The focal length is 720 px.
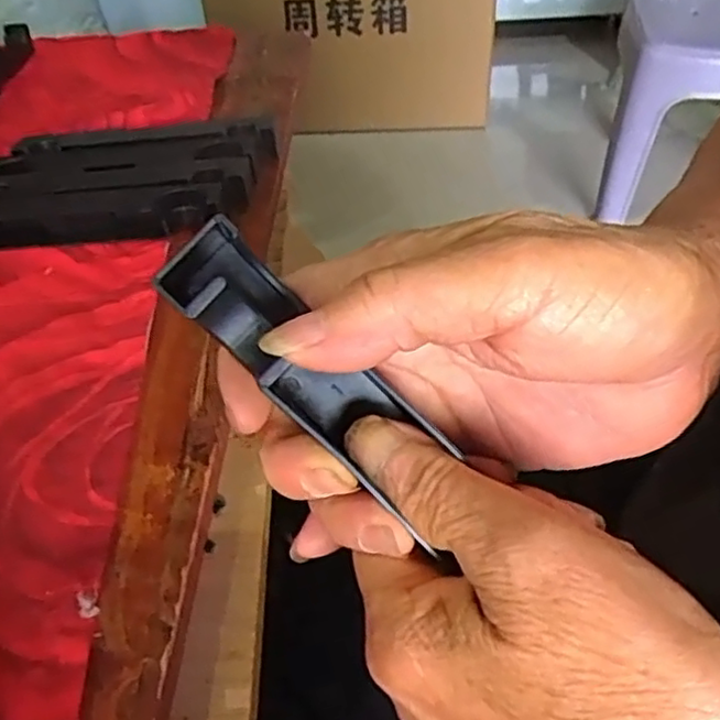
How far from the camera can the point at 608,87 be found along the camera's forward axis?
170.1 centimetres

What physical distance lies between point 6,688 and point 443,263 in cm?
21.8

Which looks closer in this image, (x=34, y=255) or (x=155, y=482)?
(x=155, y=482)

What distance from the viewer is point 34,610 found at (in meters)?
0.276

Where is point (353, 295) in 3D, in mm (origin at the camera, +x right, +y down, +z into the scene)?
(-1, -15, 172)

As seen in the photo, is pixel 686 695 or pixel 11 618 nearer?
pixel 686 695

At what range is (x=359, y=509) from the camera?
184mm

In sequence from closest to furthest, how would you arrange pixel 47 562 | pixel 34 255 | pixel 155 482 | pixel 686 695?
pixel 686 695
pixel 47 562
pixel 155 482
pixel 34 255

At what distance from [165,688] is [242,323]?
15.0 cm

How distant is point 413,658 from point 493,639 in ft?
0.079

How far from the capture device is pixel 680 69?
1120 millimetres

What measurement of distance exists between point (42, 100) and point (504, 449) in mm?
593

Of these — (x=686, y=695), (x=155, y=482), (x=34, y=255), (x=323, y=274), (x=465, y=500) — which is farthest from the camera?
(x=34, y=255)

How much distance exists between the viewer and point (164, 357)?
1.258 feet

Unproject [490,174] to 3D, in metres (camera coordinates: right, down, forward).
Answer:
(0.286, -0.407, 1.605)

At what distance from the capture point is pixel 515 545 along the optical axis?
0.153 metres

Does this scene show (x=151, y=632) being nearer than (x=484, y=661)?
No

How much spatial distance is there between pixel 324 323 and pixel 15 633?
0.628ft

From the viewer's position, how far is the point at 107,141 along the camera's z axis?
0.522 meters

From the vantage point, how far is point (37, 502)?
0.319 meters

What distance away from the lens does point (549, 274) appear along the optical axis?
0.163 m

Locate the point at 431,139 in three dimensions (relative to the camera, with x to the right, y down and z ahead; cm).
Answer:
(15.0, -46.9, 155.1)

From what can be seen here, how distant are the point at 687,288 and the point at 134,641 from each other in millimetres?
226
